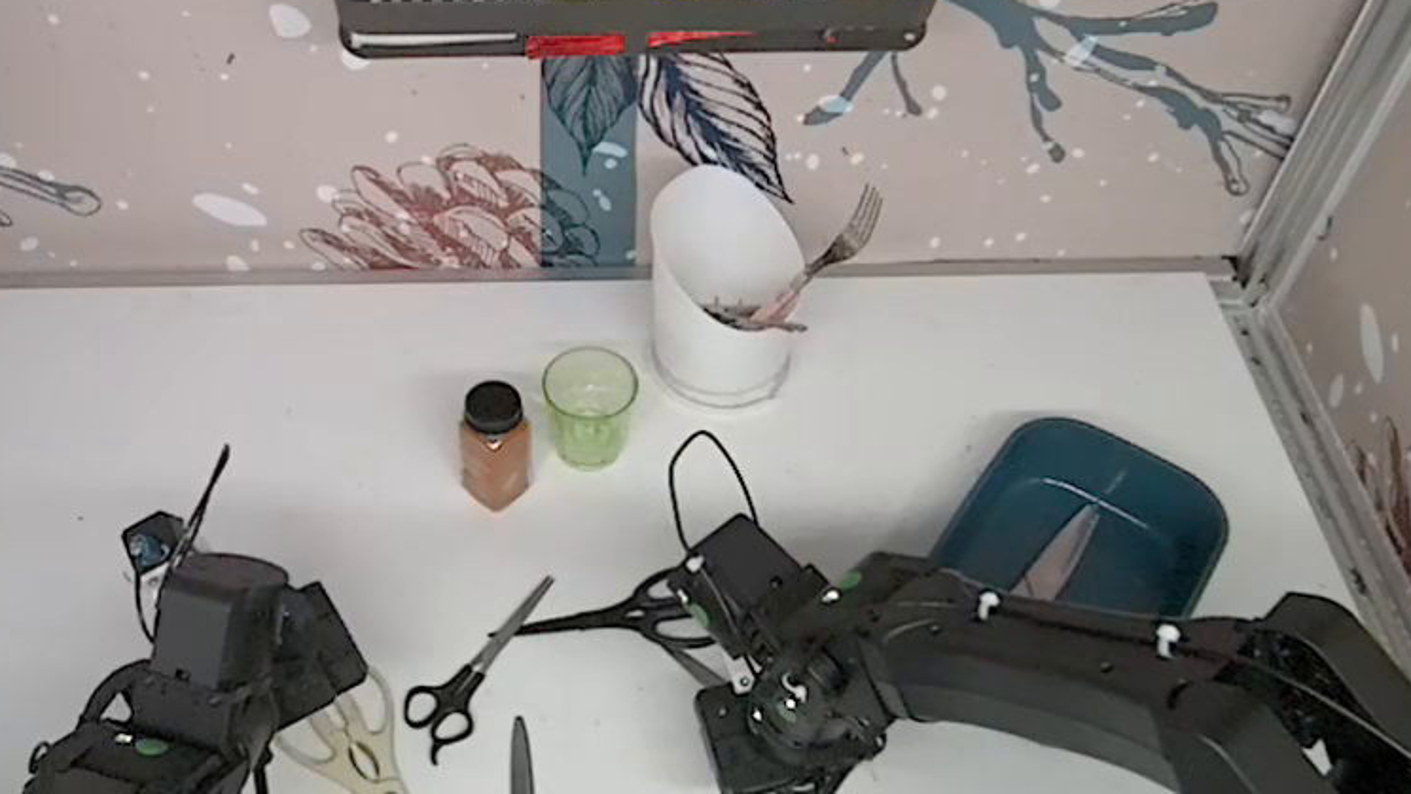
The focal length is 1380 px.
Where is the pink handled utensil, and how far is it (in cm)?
(862, 224), 105.1 cm
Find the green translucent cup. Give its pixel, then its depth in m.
(589, 393), 1.090 m
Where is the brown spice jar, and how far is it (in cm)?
(497, 429), 100.8 cm
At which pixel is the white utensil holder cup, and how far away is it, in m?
(726, 256), 1.078 m
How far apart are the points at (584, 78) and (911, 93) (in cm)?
27.9
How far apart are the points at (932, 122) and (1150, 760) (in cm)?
75.6
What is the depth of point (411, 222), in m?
1.240
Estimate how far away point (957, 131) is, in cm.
118.9
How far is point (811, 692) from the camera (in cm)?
69.3
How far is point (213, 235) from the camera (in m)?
1.246
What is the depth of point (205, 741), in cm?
68.6
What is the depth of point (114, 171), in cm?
120.1
